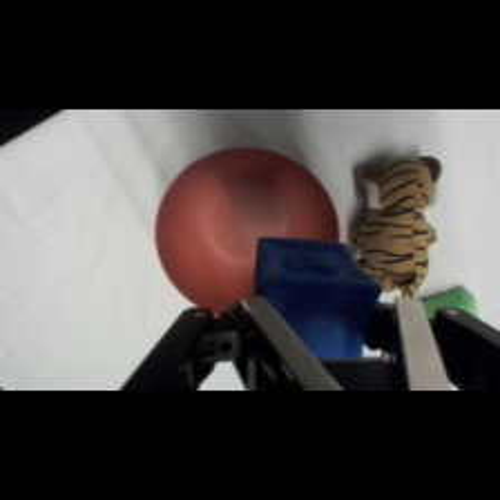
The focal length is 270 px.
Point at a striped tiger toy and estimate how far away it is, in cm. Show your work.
Pixel: (398, 224)
Endpoints: (384, 292), (404, 157)
Apparent span = √((404 − 384)² + (292 − 157)²) = 136 px
Real span ≈ 12.5 cm
Depth = focal length × real span ÷ apparent span = 270 × 12.5 ÷ 136 = 24.8 cm
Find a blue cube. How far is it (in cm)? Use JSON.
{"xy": [315, 293], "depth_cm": 12.2}
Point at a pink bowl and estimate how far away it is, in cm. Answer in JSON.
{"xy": [228, 228], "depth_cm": 30.9}
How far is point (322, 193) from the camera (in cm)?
23.7
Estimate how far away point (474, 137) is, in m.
0.268
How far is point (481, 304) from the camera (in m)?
0.343
